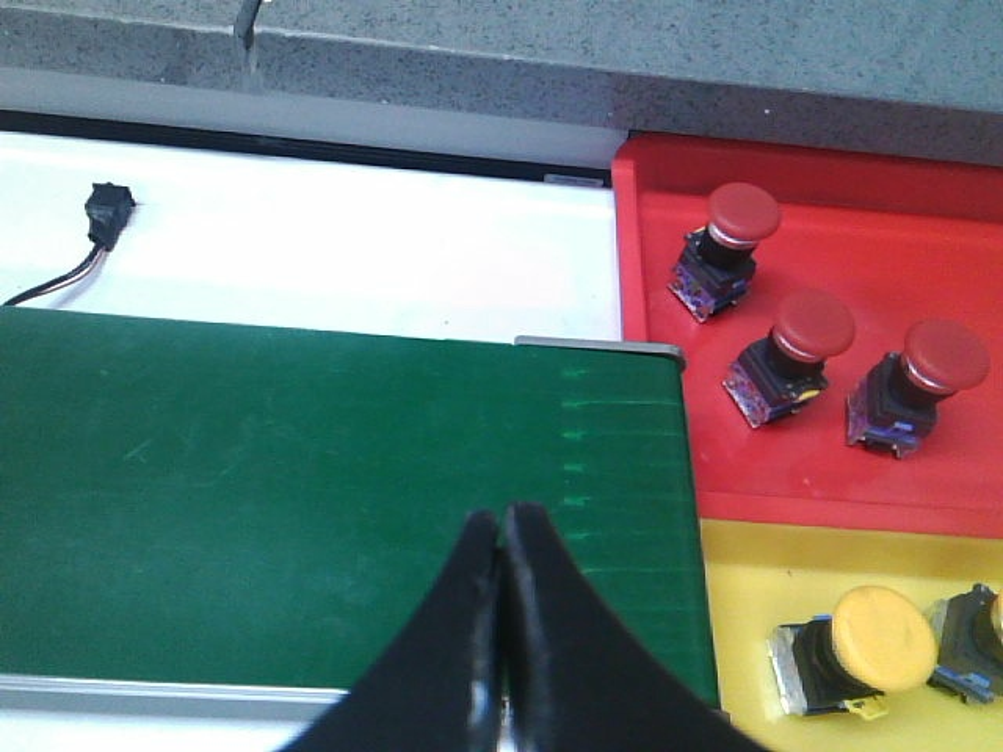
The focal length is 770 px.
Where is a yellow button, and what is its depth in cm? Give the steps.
Position in the image: (883, 638)
Endpoints: (832, 639), (934, 639)
Apparent span = 934 − 832 = 102 px
Actual span ≈ 3.7 cm
Depth = focal length × actual span / apparent span = 770 × 3.7 / 102 = 27.9 cm
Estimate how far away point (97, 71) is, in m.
0.434
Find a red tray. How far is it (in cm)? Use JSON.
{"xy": [900, 235], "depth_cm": 50.1}
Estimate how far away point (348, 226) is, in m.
0.469
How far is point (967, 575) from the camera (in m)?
0.372
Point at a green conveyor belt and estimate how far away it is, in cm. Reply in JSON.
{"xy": [235, 502], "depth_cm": 29.9}
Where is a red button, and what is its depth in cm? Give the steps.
Position in the image: (743, 210)
Endpoints: (709, 212), (779, 212)
Apparent span = 779 − 709 = 70 px
Actual span ≈ 3.5 cm
Depth = focal length × actual span / apparent span = 770 × 3.5 / 70 = 38.5 cm
